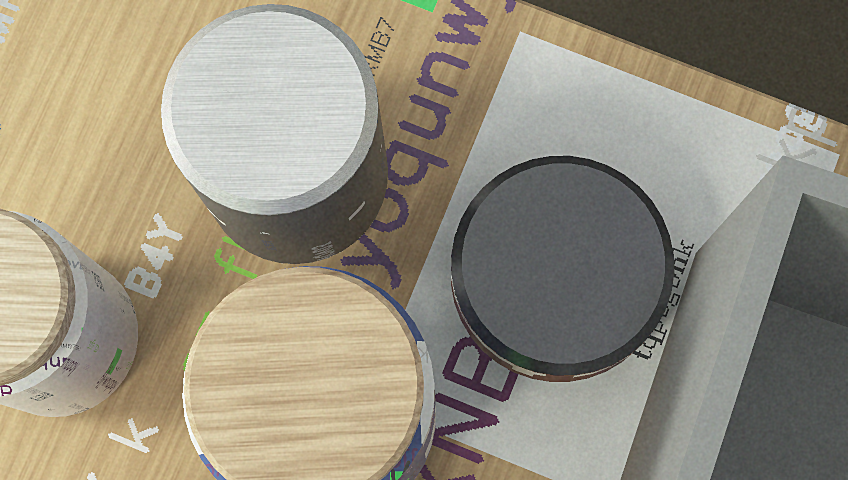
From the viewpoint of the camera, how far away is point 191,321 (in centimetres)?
64.9

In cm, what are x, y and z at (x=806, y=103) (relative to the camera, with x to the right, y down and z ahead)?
(31.1, -11.1, 132.3)

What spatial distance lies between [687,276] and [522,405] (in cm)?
8.4

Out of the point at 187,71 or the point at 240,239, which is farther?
the point at 240,239

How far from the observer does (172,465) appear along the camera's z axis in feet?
2.10

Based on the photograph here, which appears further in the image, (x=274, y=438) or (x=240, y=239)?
(x=240, y=239)

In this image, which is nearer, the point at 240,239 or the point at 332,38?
the point at 332,38

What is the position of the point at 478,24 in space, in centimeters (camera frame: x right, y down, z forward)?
(2.2, -8.9, 67.0)

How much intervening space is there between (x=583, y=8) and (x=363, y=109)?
793 millimetres

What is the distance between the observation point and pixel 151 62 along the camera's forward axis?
2.193 feet

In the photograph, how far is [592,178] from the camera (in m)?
0.62

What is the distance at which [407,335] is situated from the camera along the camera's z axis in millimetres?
506

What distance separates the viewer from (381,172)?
61.3cm

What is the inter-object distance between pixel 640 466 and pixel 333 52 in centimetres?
18.2

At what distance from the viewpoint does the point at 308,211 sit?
0.56 m

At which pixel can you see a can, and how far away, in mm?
(561, 268), 616 mm

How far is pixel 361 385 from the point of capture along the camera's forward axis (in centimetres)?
50.3

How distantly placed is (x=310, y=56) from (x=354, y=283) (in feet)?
0.30
